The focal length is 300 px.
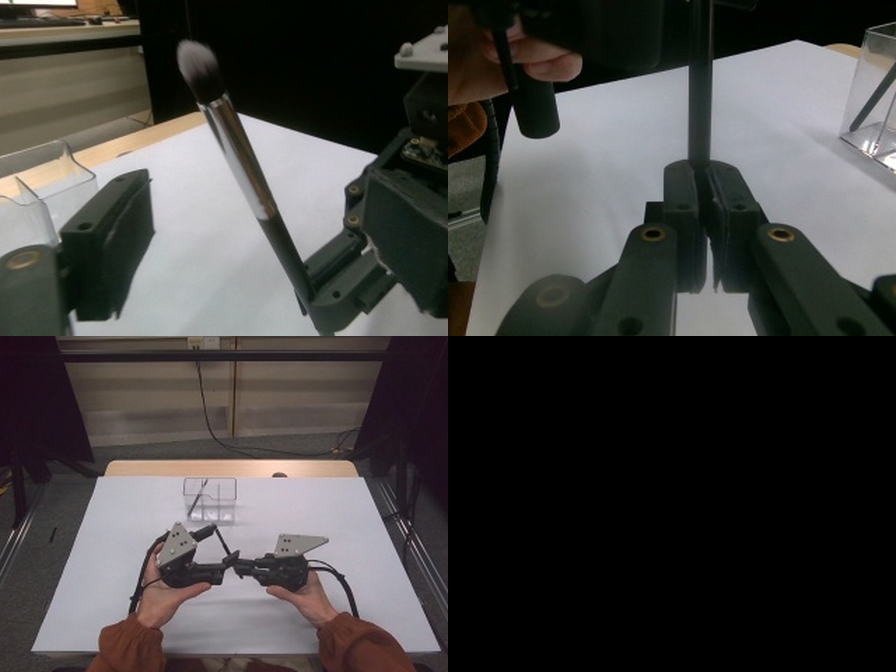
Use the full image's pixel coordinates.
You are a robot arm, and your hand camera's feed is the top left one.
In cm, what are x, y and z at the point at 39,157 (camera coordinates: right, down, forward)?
(-16.0, -0.9, 26.5)

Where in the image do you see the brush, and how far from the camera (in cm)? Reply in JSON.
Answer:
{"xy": [247, 182], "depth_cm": 8.1}

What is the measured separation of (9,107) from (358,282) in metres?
1.53

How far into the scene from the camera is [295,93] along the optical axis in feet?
3.79

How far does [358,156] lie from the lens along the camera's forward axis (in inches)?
19.18

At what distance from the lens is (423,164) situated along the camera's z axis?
15.4cm

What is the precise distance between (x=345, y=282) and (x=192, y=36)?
143.8cm

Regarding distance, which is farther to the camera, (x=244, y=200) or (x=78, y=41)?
(x=78, y=41)

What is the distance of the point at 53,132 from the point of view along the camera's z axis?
1.47 m

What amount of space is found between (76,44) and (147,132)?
0.66 m

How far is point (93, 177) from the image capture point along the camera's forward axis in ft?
0.83

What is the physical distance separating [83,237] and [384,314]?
264 millimetres

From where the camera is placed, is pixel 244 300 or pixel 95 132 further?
pixel 95 132

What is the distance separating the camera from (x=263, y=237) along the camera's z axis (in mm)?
318

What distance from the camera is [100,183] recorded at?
0.40 m

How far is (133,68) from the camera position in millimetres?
1714

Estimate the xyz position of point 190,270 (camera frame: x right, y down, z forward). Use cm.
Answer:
(-3.0, 9.4, 27.8)

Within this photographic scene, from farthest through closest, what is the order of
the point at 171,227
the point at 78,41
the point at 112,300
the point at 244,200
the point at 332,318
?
the point at 78,41 → the point at 244,200 → the point at 171,227 → the point at 332,318 → the point at 112,300
